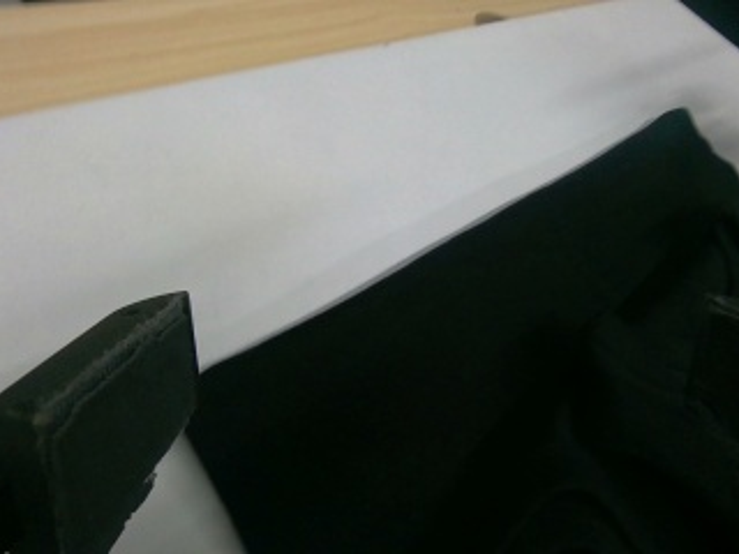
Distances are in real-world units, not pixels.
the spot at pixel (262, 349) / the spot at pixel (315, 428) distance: 32 mm
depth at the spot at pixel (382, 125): 255 mm
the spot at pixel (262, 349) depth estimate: 172 mm
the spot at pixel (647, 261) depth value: 252 mm
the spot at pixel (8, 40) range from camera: 245 mm
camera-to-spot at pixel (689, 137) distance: 323 mm
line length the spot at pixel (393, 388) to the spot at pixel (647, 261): 163 mm
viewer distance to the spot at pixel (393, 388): 174 mm
